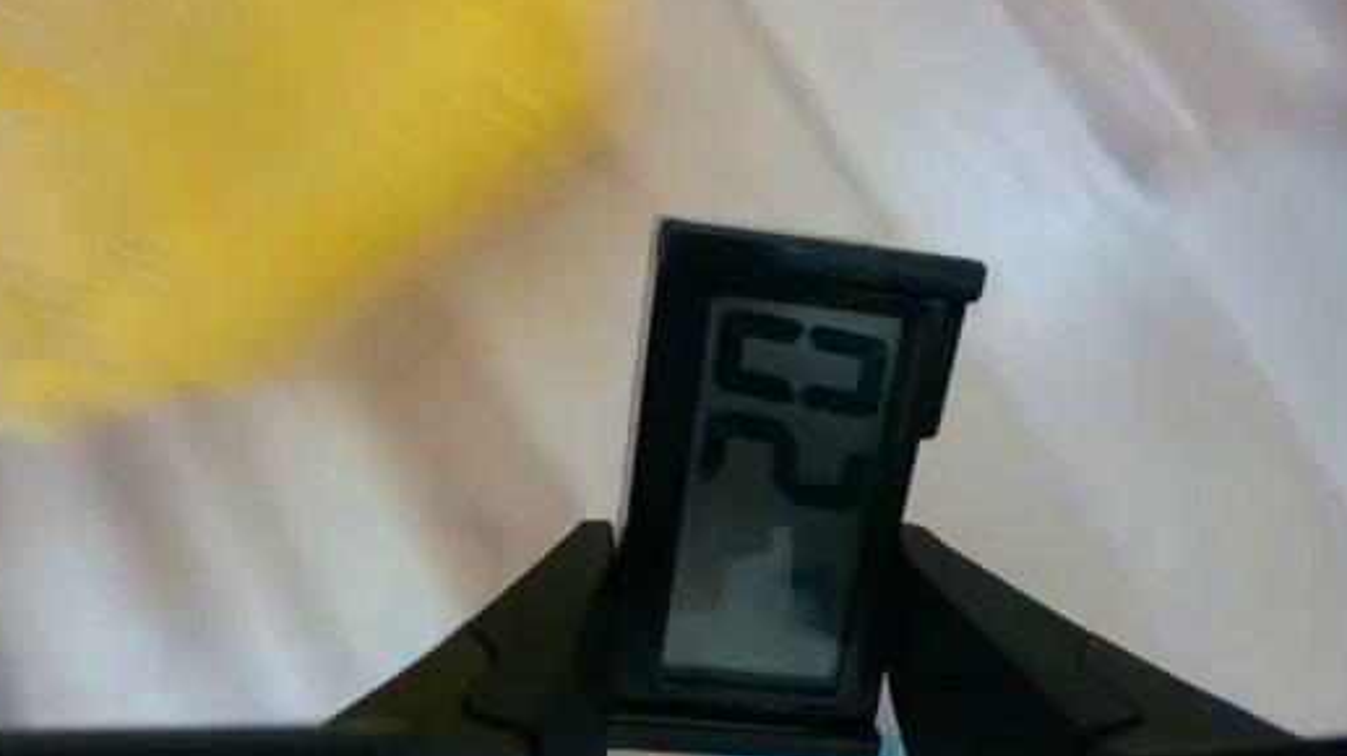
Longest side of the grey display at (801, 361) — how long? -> about 1.6 inches
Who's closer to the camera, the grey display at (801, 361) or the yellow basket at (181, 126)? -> the grey display
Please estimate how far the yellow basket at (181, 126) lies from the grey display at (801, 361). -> about 8.5 inches
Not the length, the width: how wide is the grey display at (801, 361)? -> about 0.8 inches
